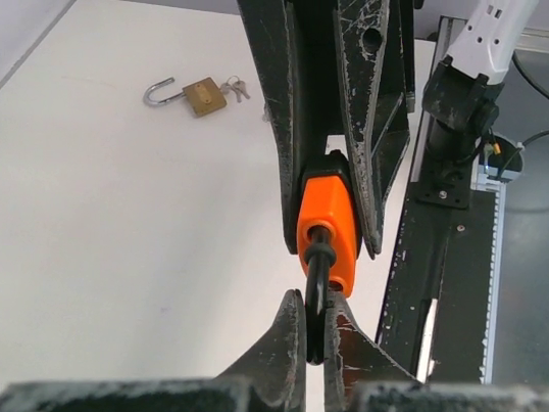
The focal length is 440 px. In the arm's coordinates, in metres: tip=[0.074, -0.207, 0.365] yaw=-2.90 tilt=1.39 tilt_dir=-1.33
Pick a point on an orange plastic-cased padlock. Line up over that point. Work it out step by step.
Orange plastic-cased padlock: pixel (328, 207)
Spot straight below the gripper: (318, 299)
Error right in the picture ~ 0.003 m
Error up in the picture ~ 0.030 m
Picture right, in the arm's axes = (cos(yaw), sin(yaw)) = (cos(-2.90), sin(-2.90)) = (-0.971, -0.239)
Picture up, in the arm's axes = (-sin(yaw), cos(yaw)) = (0.239, -0.971)
Move = error right * picture right + error up * picture up = 0.003 * (-0.971, -0.239) + 0.030 * (0.239, -0.971) = (0.004, -0.030) m
Goal = tip + move = (0.074, -0.207) + (0.004, -0.030) = (0.078, -0.237) m
Length of the move = sqrt(0.004**2 + (-0.030)**2) = 0.030 m
Lined up before moving (within 0.02 m)? 0.030 >= 0.02, so no
